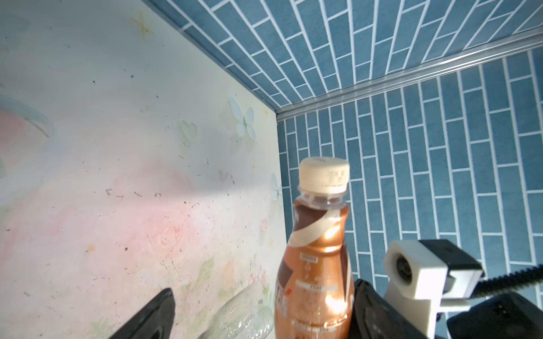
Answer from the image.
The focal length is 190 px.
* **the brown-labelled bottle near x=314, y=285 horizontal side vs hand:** Right
